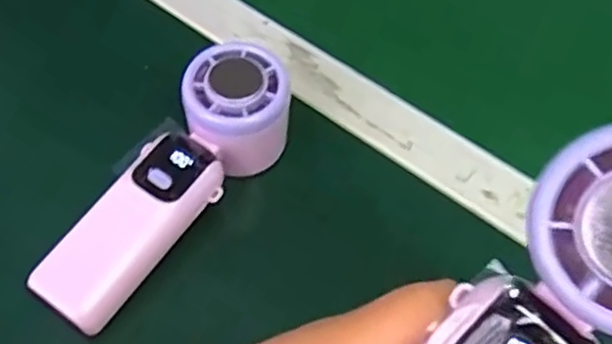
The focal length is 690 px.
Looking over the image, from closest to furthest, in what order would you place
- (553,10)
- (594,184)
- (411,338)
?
(594,184) → (411,338) → (553,10)

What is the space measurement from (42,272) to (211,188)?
0.295ft

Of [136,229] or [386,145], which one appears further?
[386,145]

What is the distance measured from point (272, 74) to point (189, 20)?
124mm

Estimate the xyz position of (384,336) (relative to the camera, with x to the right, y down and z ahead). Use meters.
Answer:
(0.025, 0.053, 0.225)

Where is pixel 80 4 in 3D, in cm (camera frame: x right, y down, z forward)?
(-18.5, -13.8, 54.8)

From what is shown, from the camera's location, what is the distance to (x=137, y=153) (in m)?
0.351

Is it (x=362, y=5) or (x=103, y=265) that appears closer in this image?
(x=103, y=265)

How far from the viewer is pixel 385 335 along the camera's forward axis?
22.5cm

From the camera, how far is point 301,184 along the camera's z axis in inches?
16.91

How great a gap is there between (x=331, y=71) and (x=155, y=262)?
6.91 inches

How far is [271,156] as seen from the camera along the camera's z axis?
387mm

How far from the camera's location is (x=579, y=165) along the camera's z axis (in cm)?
18.6

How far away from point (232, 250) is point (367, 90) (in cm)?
13.1

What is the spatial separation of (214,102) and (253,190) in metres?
0.083

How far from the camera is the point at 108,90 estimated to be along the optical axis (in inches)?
23.21

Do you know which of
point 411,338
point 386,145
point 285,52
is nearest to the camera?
point 411,338

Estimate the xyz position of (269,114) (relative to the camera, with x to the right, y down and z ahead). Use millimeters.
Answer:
(-19, -29, 352)

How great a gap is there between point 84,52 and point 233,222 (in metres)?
0.245

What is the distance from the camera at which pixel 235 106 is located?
0.349 meters

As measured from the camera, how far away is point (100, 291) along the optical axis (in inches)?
12.46

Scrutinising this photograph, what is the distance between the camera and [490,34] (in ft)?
2.590

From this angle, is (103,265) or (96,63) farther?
(96,63)
